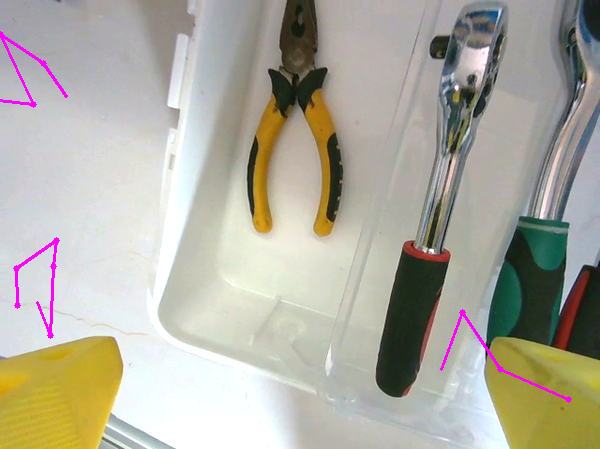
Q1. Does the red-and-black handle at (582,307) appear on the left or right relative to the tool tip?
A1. Right

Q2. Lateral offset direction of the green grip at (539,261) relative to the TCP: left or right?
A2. Right

